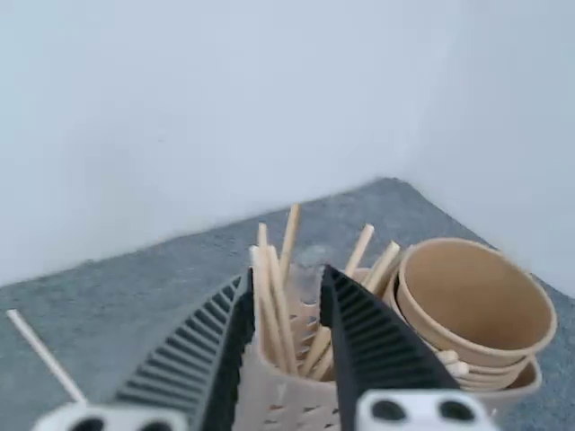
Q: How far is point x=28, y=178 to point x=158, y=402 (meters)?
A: 0.327 m
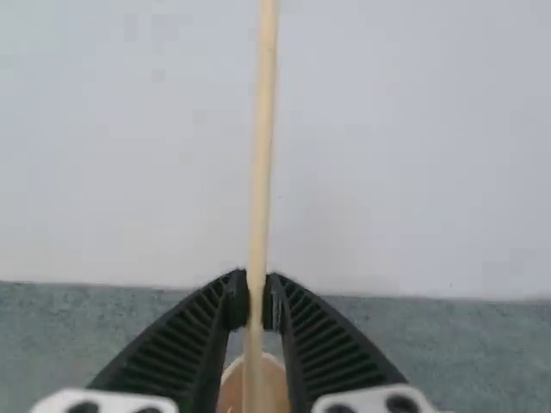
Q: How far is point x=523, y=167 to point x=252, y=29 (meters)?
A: 0.293 m
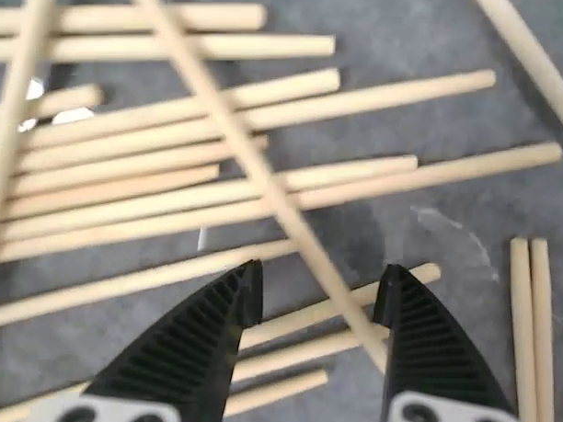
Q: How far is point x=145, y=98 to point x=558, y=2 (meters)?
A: 0.122 m
